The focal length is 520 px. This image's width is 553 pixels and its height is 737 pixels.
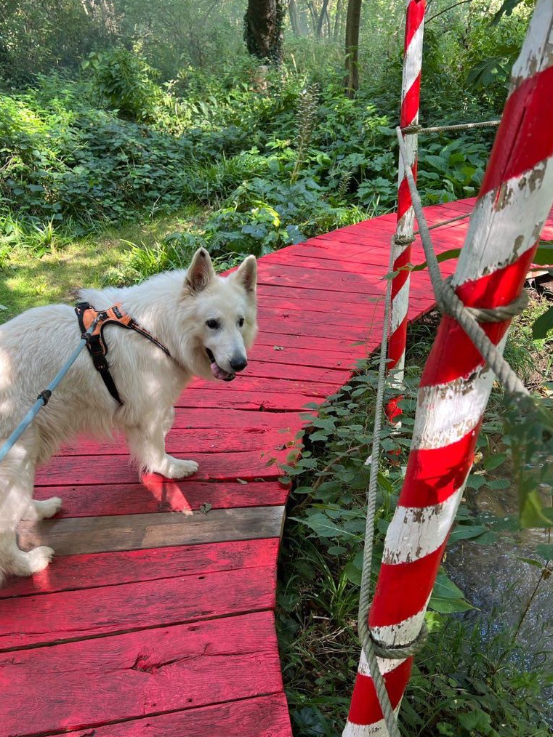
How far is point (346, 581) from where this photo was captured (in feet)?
7.99

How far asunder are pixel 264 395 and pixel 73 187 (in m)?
5.46

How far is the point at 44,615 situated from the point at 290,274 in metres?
3.64

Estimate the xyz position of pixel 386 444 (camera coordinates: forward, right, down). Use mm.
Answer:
(2550, 533, 371)

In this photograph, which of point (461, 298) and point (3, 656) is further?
point (3, 656)

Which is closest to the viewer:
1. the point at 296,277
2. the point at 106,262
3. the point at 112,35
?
the point at 296,277

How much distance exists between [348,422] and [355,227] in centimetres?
349

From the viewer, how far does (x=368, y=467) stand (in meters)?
2.75

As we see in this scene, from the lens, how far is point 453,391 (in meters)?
0.88

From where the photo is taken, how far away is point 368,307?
4426 mm

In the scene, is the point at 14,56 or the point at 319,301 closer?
the point at 319,301

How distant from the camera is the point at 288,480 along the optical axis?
8.77 feet

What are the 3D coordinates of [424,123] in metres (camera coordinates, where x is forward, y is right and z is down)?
(8.92, 2.46, -4.07)

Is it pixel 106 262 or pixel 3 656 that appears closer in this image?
pixel 3 656

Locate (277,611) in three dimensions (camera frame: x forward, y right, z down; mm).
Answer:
(2288, 3, 1076)

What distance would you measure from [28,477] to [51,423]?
0.24 m

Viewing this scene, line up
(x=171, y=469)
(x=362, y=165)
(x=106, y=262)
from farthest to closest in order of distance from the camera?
1. (x=362, y=165)
2. (x=106, y=262)
3. (x=171, y=469)

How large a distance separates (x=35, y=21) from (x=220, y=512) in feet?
59.0

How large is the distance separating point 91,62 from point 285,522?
10143 mm

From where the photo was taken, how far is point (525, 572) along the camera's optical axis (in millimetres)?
2928

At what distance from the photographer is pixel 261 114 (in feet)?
29.9

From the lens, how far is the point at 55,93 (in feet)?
31.9

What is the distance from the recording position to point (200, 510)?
251cm
